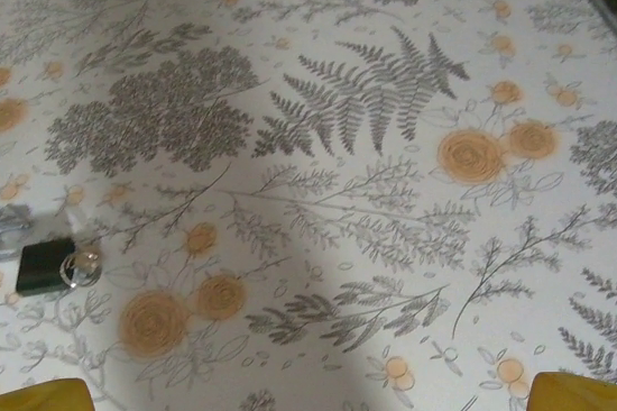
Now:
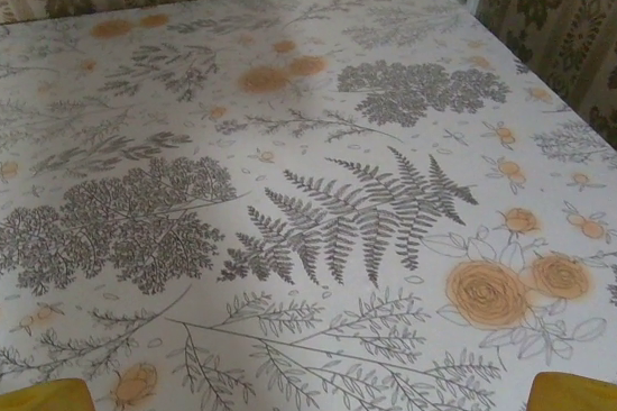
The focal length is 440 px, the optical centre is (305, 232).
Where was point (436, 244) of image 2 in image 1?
[431, 117]
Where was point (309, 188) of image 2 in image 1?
[321, 71]
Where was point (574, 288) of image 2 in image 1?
[542, 149]
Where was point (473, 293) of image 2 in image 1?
[459, 157]
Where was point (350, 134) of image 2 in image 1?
[356, 16]
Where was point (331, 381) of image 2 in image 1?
[347, 228]
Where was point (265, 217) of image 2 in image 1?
[285, 100]
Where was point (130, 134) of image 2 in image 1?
[154, 27]
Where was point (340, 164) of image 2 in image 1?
[348, 47]
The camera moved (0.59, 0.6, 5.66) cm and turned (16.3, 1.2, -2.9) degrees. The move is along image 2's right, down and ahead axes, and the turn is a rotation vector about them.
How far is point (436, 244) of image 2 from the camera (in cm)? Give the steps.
Match in image 1: (431, 117)
Lens distortion: small
Without the rotation = (431, 117) rotated by (-16.3, -1.2, 2.9) degrees = (420, 251)
Shift in x = 420 − 436 = -16 px
Pixels from centre = 420 − 305 = 115 px
Depth = (focal length × move right − pixels from centre × move ahead) / shift = (440 × 0.59 − 115 × 5.66) / (-16) = (259.6 − 650.9) / (-16) = -391.3 / (-16) = 24.5 cm
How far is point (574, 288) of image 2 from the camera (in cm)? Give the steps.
Match in image 1: (542, 149)
Lens distortion: small
Without the rotation = (542, 149) rotated by (-16.3, -1.2, 2.9) degrees = (529, 287)
Shift in x = 529 − 574 = -45 px
Pixels from centre = 529 − 305 = 224 px
Depth = (focal length × move right − pixels from centre × move ahead) / shift = (440 × 0.59 − 224 × 5.66) / (-45) = (259.6 − 1267.84) / (-45) = -1008.24 / (-45) = 22.4 cm
